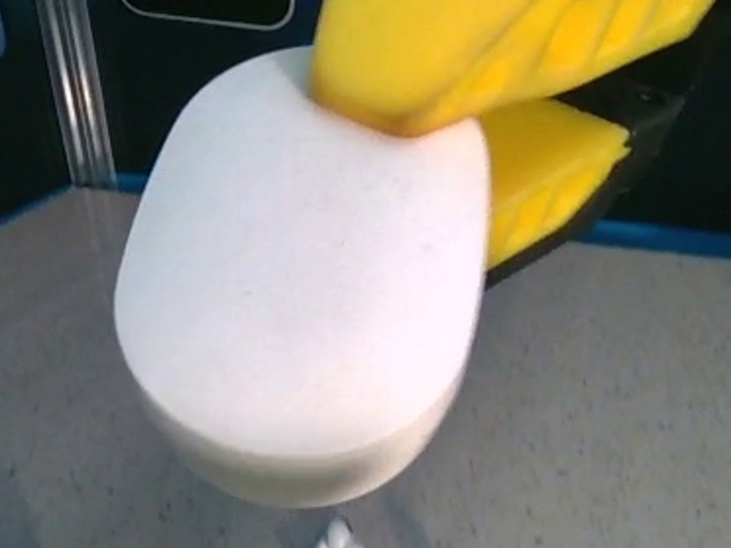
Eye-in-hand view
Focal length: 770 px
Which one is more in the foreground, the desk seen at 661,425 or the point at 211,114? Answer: The point at 211,114 is closest.
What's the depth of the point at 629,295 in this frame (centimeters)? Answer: The camera is 55.8 cm from the point at 629,295.
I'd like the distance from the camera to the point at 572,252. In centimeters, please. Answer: 62.8 cm from the camera.
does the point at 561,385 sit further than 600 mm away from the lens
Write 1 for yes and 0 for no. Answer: 0
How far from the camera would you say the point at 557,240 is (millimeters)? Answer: Maybe 150 mm.
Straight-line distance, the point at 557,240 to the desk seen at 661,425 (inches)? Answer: roughly 12.3 in
